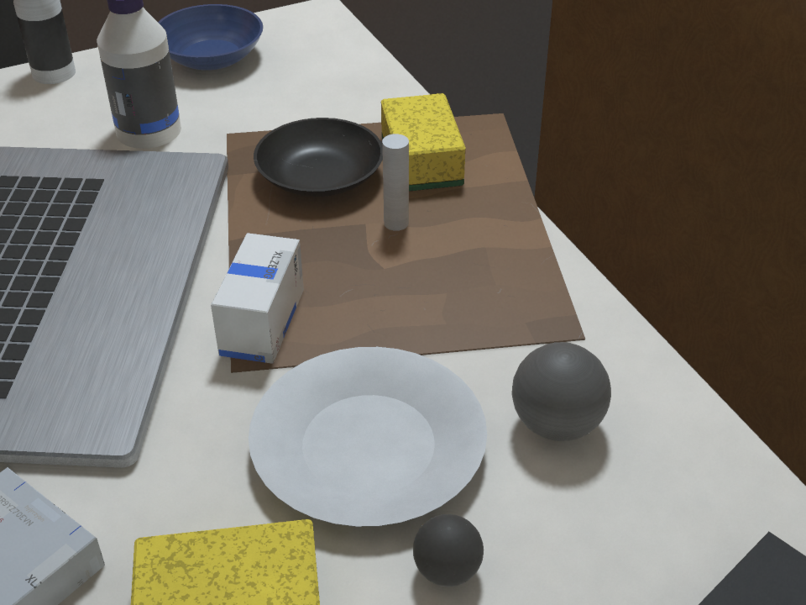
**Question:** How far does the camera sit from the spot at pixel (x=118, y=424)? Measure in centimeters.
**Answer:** About 75.9 cm.

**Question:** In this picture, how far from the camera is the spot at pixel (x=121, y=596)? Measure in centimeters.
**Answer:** About 67.3 cm.

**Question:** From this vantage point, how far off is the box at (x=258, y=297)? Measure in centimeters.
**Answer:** About 79.5 cm.

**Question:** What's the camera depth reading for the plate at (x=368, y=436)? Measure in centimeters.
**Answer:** About 76.3 cm.

